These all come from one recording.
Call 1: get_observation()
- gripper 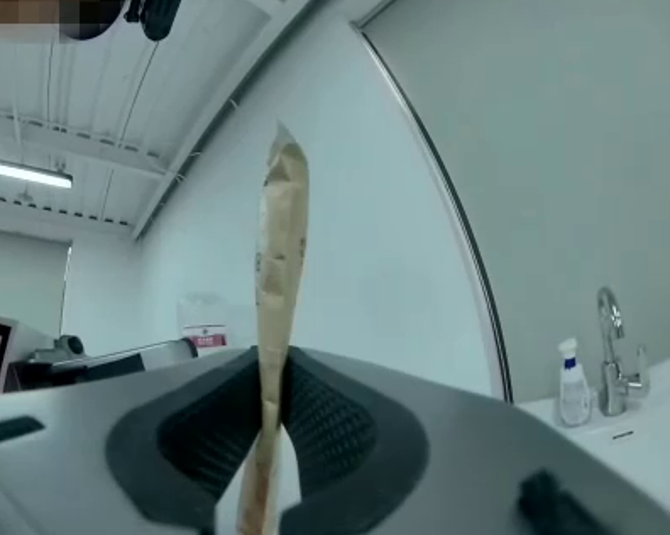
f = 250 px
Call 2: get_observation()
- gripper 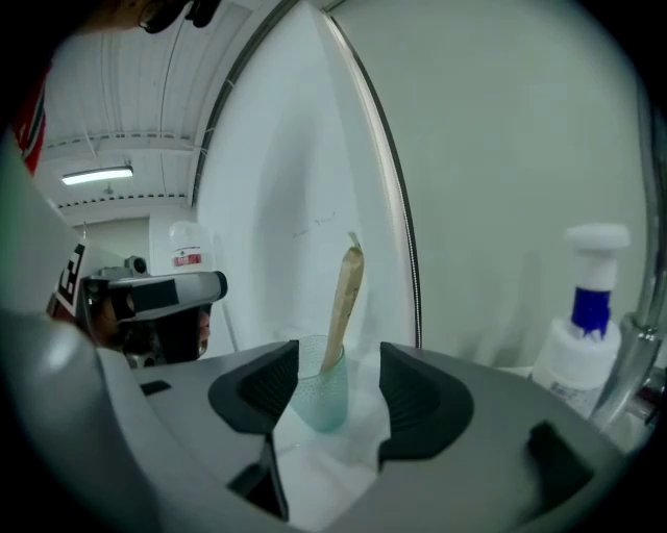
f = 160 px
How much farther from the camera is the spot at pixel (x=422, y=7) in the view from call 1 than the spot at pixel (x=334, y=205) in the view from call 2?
2 ft
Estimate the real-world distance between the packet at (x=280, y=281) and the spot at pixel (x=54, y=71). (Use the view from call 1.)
8 ft
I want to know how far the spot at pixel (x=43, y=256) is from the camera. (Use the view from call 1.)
7 ft
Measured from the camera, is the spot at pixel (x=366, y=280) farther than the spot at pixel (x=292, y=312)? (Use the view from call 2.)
no
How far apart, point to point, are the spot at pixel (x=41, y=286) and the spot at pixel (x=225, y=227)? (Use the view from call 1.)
11 ft
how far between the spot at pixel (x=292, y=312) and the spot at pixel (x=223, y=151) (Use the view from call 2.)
4 ft
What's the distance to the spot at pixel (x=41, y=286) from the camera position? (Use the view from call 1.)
7 ft
